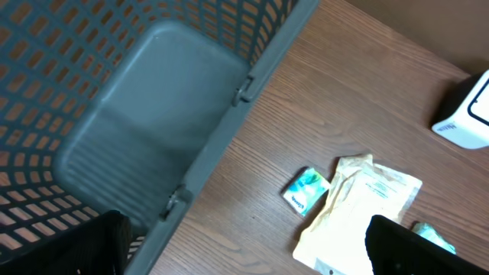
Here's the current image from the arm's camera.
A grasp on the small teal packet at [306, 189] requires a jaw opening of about 5 cm.
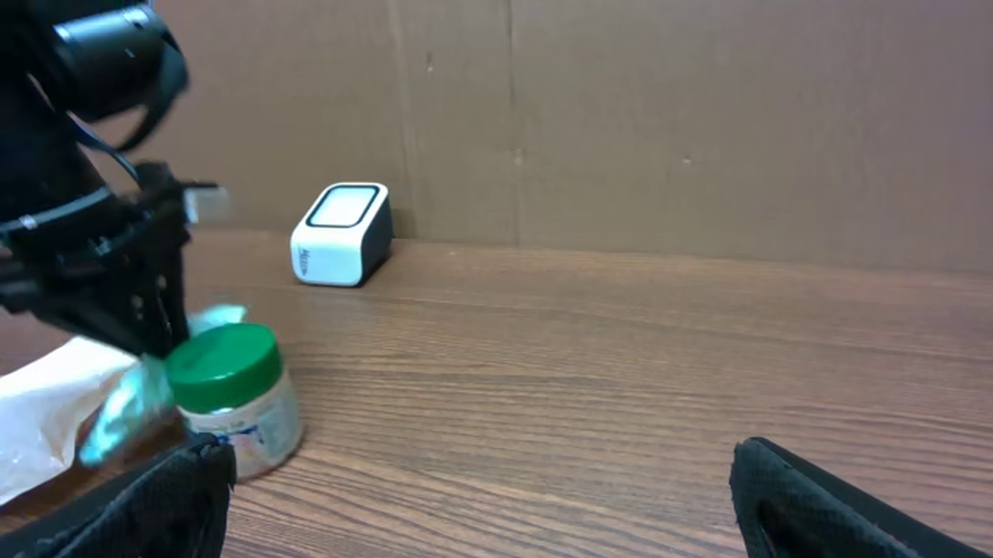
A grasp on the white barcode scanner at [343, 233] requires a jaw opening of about 11 cm.
